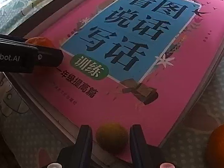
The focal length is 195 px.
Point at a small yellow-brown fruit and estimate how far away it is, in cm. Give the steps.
Location: (112, 137)
Opposite edges: (105, 150), (120, 124)
Size in the image = √((120 - 105)² + (150 - 124)²) = 30 px
Physical size ≈ 2.2 cm
Distance from the camera = focal length · physical size / size in the image = 195 · 2.2 / 30 = 14.3 cm
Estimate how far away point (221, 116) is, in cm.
14.9
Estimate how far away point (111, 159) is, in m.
0.13
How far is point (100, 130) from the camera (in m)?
0.14
